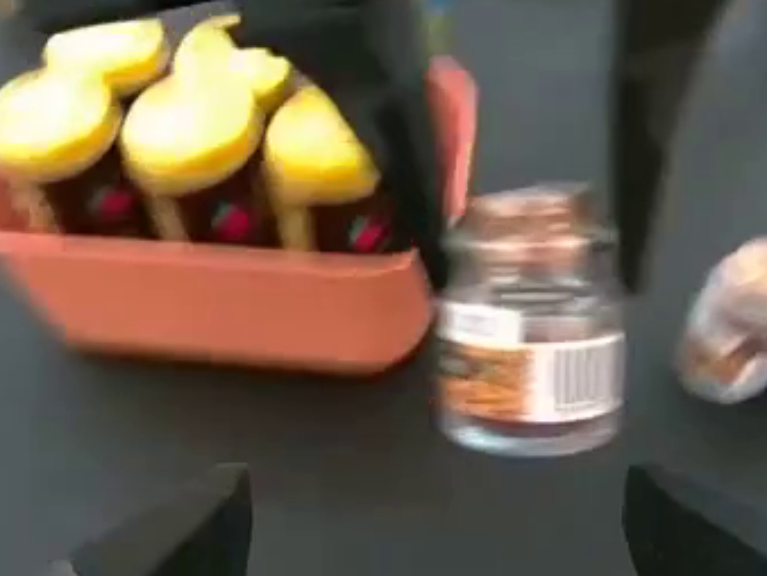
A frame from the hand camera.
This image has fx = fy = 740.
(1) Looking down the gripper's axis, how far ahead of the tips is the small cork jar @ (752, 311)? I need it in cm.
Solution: 18 centimetres
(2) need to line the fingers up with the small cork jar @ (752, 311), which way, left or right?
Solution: right
